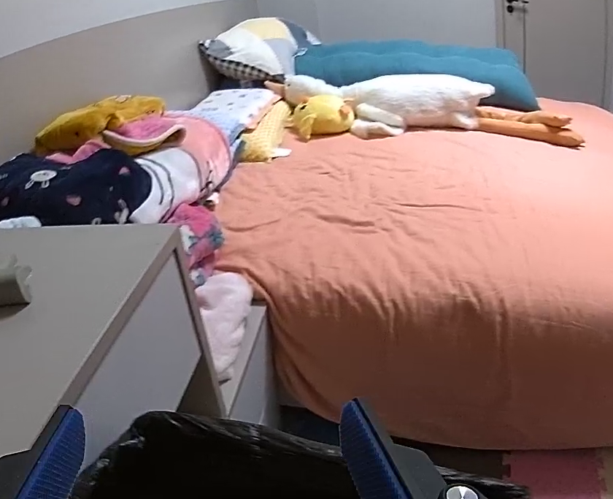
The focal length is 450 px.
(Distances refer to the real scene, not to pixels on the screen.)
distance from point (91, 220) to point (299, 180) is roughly 71.1 cm
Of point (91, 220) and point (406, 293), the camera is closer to point (91, 220).
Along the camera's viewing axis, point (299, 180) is 121.6 cm out.
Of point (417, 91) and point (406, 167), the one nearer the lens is point (406, 167).
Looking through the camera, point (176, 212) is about 87.7 cm away.
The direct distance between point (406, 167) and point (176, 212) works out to 67.7 cm.
